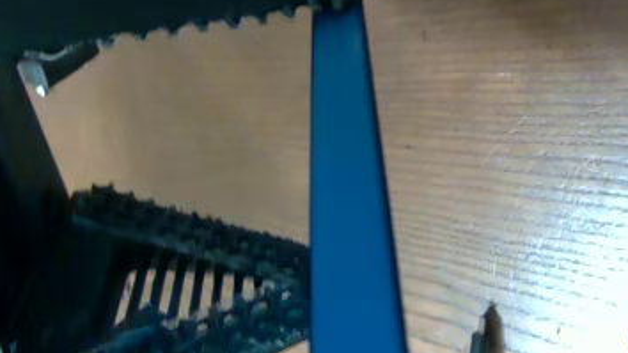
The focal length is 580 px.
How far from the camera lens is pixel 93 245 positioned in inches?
5.87

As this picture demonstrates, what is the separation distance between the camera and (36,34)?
2.62 inches

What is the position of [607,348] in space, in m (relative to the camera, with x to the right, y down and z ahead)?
(0.101, 0.060, 0.192)

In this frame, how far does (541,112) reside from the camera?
0.194 m

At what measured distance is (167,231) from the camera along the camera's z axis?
15.0 centimetres

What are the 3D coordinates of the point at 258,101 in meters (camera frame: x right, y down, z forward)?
(-0.028, -0.039, 0.301)

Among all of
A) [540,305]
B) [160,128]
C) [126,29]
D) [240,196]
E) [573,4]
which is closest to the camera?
[126,29]

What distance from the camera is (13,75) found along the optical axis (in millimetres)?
133

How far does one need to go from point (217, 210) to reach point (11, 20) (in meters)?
0.280

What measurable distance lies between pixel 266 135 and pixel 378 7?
9.5 centimetres

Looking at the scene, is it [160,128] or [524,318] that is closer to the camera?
[524,318]

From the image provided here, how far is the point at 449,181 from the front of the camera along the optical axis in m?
0.226

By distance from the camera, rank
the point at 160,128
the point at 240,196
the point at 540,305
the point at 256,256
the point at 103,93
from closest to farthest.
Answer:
the point at 256,256
the point at 540,305
the point at 240,196
the point at 160,128
the point at 103,93

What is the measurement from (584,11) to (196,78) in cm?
22.2

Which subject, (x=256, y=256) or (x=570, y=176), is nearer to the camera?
(x=256, y=256)

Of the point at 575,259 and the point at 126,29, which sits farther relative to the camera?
the point at 575,259

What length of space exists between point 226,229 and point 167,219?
15 mm

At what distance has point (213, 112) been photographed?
0.329 meters

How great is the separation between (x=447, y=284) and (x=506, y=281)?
1.06 inches

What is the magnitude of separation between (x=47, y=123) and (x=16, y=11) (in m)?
0.463

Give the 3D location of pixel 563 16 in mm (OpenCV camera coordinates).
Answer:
(84, -54, 182)

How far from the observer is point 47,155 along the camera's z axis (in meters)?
0.148

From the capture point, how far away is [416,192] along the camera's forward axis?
0.239 metres
